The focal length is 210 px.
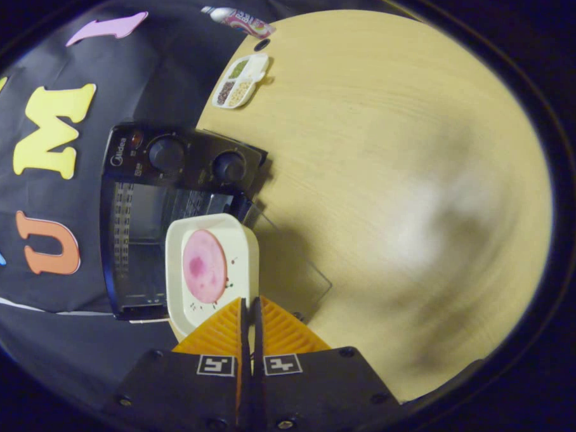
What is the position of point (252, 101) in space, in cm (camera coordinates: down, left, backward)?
(-23.8, 5.4, -31.2)

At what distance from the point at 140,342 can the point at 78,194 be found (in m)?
0.638

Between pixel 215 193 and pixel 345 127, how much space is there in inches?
6.98

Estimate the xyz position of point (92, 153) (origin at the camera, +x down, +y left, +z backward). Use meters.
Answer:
(-0.219, 0.544, -0.344)

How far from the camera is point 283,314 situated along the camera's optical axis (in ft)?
0.377

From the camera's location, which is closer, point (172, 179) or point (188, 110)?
point (172, 179)

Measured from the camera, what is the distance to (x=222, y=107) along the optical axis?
0.349 meters

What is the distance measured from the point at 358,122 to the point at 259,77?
219 millimetres

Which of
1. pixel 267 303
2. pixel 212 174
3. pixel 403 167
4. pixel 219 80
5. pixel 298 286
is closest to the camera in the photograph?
pixel 267 303

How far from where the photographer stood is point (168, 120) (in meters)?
0.454

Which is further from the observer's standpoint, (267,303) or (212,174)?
(212,174)

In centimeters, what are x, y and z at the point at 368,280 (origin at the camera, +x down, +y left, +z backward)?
(7.2, -8.4, -18.5)

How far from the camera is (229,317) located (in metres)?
0.107

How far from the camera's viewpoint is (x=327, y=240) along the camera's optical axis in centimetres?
22.1

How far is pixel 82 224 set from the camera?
402mm

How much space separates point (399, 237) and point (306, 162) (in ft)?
0.477

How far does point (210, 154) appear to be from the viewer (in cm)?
19.4

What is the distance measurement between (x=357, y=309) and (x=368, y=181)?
15.0 cm

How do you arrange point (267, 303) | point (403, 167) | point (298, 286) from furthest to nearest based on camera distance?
point (298, 286)
point (403, 167)
point (267, 303)

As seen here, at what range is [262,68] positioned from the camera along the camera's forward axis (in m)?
0.275

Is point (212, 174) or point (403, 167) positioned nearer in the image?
point (403, 167)

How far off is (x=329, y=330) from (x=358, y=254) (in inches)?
4.27

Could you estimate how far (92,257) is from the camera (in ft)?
1.512
